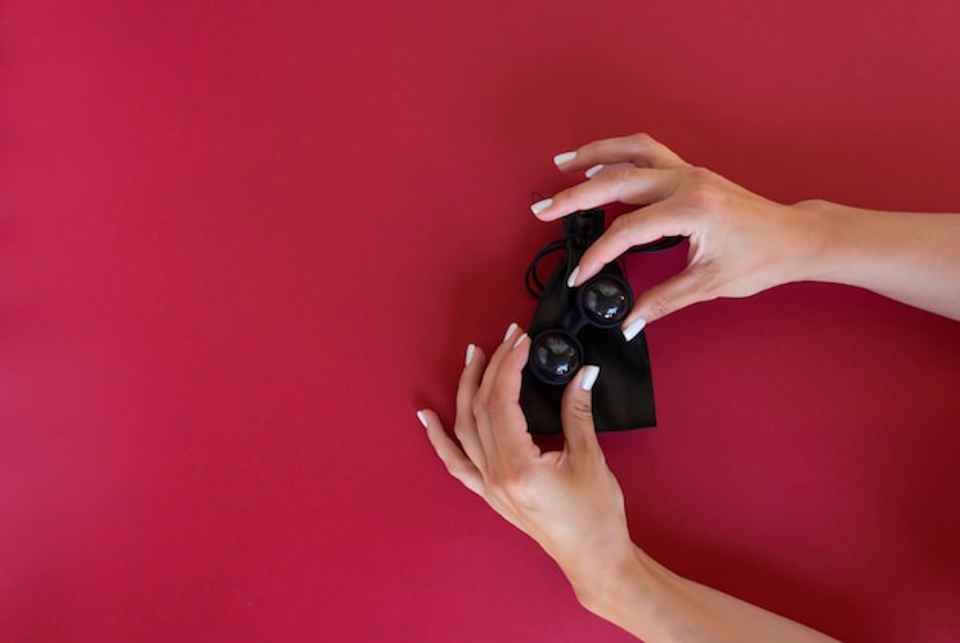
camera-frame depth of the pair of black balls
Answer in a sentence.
The depth is 570 mm.
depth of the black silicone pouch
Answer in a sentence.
The depth is 591 mm.
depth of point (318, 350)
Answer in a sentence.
The depth is 632 mm.
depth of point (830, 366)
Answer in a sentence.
The depth is 618 mm.
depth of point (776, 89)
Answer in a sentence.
The depth is 653 mm.
